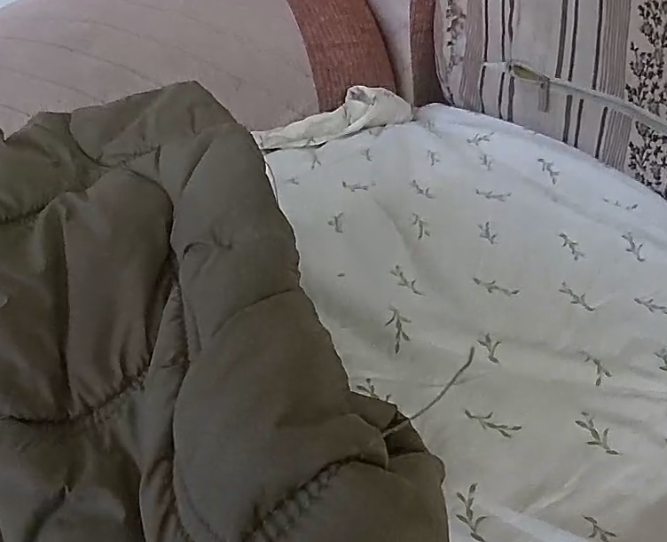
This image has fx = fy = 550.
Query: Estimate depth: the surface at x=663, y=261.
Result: About 0.322 m.
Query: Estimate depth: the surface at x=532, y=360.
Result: About 0.264 m.
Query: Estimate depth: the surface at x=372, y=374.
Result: About 0.256 m.
